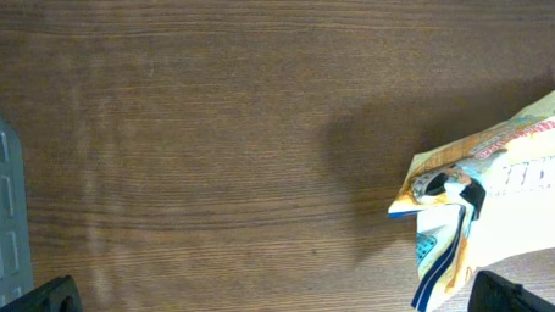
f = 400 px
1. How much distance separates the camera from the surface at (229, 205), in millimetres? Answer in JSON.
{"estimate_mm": 322}
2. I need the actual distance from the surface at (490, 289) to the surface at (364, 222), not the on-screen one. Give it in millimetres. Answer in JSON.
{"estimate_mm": 247}
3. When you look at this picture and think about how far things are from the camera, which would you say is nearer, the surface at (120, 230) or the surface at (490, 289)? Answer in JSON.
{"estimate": "surface at (490, 289)"}
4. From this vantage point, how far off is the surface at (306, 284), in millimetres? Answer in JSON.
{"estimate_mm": 320}
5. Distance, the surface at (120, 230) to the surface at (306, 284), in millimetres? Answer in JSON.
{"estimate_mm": 155}
